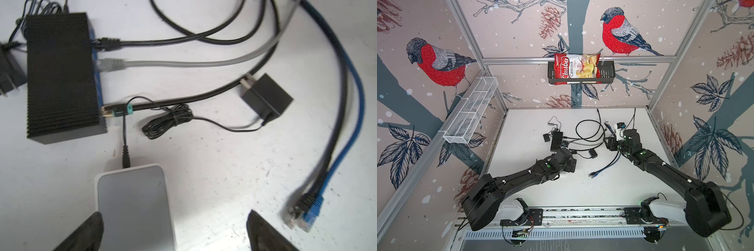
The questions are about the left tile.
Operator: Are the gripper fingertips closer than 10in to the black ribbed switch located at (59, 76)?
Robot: Yes.
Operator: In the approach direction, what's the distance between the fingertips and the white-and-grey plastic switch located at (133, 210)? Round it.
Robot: 4cm.
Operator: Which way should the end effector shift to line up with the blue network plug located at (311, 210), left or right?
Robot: Right.
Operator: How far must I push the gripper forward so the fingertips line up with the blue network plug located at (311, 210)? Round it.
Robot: 5cm.
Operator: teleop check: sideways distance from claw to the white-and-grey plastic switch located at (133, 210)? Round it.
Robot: Left by 4cm.
